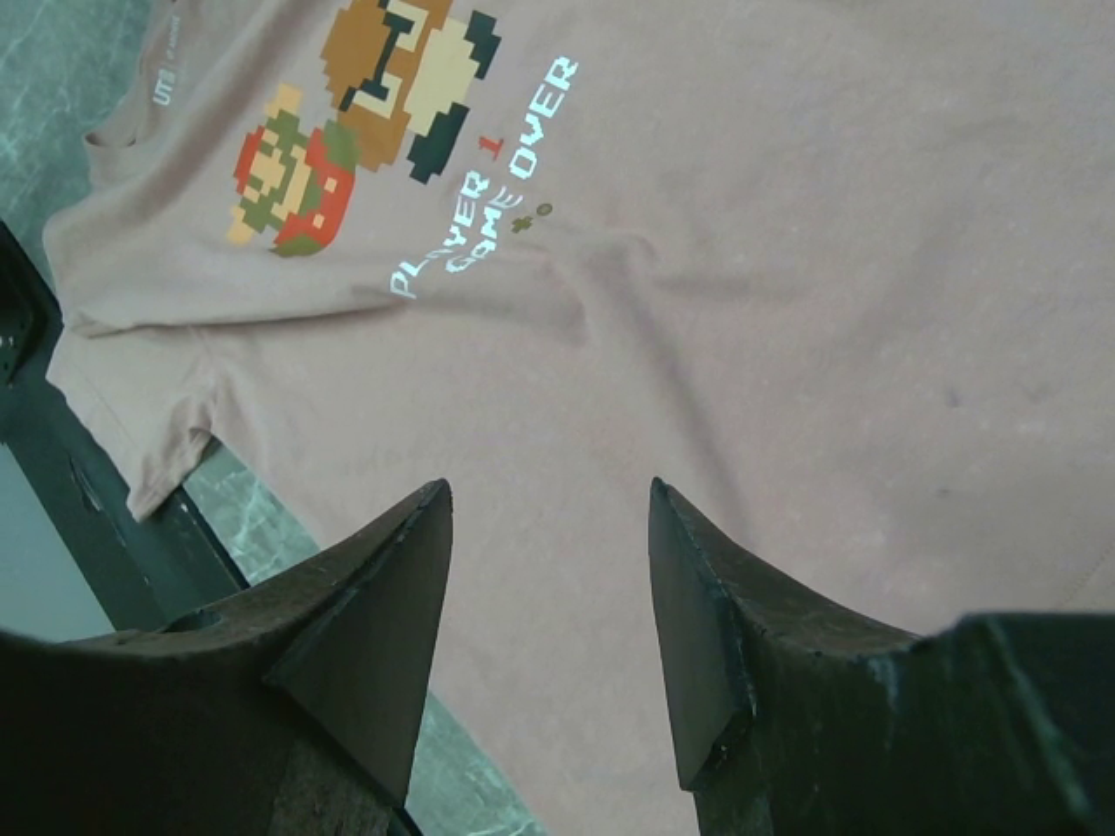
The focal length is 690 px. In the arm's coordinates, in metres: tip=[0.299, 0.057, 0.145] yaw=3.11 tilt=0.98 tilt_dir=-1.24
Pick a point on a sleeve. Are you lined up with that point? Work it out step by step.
Sleeve: at (141, 391)
Going straight down, the gripper lands at: (722, 466)
Offset right in the picture ≈ -0.386 m
Offset up in the picture ≈ 0.039 m
Picture right, in the arm's axes = (cos(yaw), sin(yaw)) = (cos(3.11), sin(3.11)) = (-1.000, 0.032)
Picture up, in the arm's axes = (-sin(yaw), cos(yaw)) = (-0.032, -1.000)
Move = offset right × picture right + offset up × picture up = -0.386 × (-1.000, 0.032) + 0.039 × (-0.032, -1.000) = (0.385, -0.051) m
Target = tip + move = (0.299, 0.057) + (0.385, -0.051) = (0.684, 0.006) m
Length of the move = √(0.385² + (-0.051)²) = 0.388 m
Lined up (within 0.02 m)? 0.388 ≥ 0.02, so no
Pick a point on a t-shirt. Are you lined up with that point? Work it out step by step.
T-shirt: at (769, 256)
Going straight down, the gripper lands at: (722, 466)
Offset right in the picture ≈ 0.019 m
Offset up in the picture ≈ 0.080 m
Picture right, in the arm's axes = (cos(yaw), sin(yaw)) = (cos(3.11), sin(3.11)) = (-1.000, 0.032)
Picture up, in the arm's axes = (-sin(yaw), cos(yaw)) = (-0.032, -1.000)
Move = offset right × picture right + offset up × picture up = 0.019 × (-1.000, 0.032) + 0.080 × (-0.032, -1.000) = (-0.022, -0.079) m
Target = tip + move = (0.299, 0.057) + (-0.022, -0.079) = (0.277, -0.022) m
Length of the move = √((-0.022)² + (-0.079)²) = 0.082 m
Lined up (within 0.02 m)? 0.082 ≥ 0.02, so no
